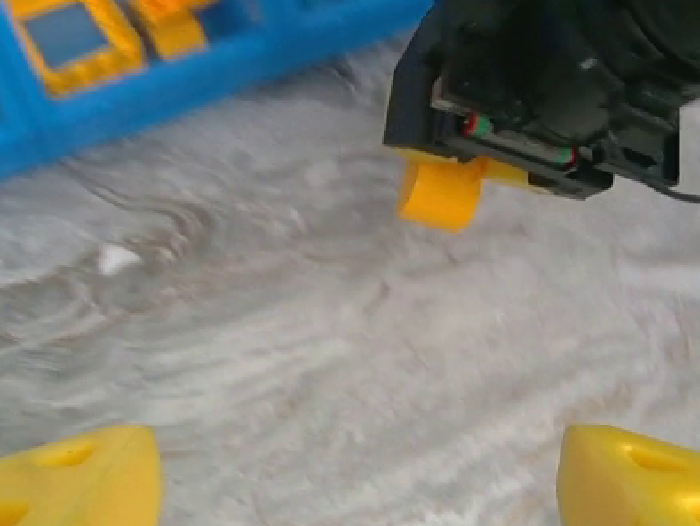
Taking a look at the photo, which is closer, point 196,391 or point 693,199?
point 196,391

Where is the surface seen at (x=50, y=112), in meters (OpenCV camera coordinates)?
(-0.158, -0.079, 0.361)

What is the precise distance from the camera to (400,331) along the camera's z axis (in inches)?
15.39

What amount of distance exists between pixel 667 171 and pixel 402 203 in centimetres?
10.9

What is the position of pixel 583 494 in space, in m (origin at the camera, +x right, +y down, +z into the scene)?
(0.028, 0.028, 0.087)

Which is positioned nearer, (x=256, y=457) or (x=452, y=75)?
(x=452, y=75)

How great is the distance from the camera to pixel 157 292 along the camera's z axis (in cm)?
38.4

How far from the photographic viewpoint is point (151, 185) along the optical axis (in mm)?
415

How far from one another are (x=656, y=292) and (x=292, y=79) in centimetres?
27.0

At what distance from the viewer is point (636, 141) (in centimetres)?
24.6

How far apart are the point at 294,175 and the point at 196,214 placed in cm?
6.5

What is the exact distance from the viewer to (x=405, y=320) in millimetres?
395

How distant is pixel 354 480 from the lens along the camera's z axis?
35.1 cm

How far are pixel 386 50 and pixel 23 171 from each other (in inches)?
9.99

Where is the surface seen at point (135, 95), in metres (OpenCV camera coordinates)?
(-0.120, -0.094, 0.382)

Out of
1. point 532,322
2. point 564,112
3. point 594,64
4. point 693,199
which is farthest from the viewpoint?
point 693,199

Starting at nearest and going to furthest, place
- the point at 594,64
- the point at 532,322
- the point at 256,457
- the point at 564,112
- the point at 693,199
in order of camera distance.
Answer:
the point at 594,64 < the point at 564,112 < the point at 256,457 < the point at 532,322 < the point at 693,199

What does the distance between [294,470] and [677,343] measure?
23.2 centimetres

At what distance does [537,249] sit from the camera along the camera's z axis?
42.7 cm

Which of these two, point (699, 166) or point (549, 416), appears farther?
point (699, 166)

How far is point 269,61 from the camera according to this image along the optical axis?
0.420 metres

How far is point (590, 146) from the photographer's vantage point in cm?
24.2

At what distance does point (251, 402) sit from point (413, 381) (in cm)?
8.6
